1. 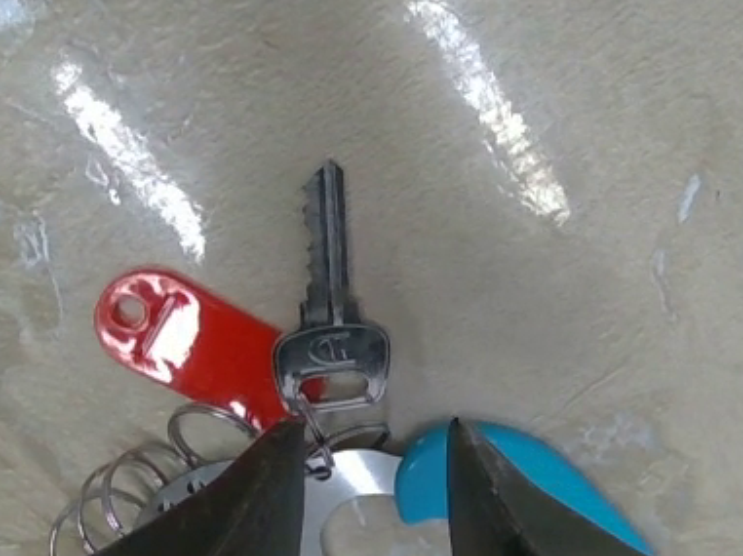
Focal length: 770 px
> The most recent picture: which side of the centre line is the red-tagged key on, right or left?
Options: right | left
left
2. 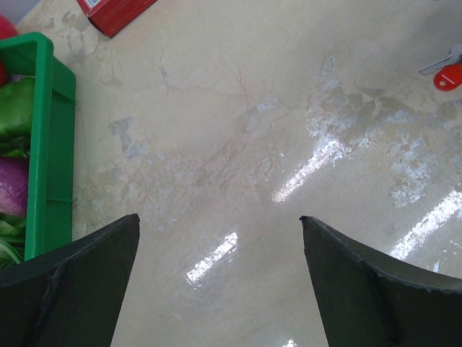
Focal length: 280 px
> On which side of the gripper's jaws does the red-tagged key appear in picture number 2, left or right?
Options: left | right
right
